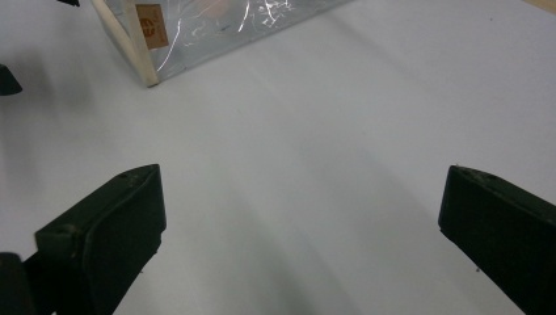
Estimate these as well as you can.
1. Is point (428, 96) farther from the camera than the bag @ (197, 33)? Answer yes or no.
no
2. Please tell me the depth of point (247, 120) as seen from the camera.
208 millimetres
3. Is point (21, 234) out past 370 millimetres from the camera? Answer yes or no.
no
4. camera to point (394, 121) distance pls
201 millimetres
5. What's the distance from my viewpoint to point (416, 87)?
219 millimetres
